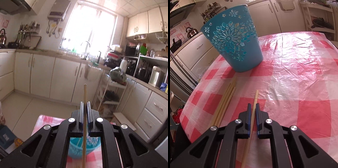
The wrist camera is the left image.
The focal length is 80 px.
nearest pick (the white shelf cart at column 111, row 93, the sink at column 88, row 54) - The white shelf cart.
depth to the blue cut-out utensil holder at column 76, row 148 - 17.9 centimeters.
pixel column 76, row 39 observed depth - 151.6 centimeters.
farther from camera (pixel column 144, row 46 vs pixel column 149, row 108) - Pixel column 144, row 46.
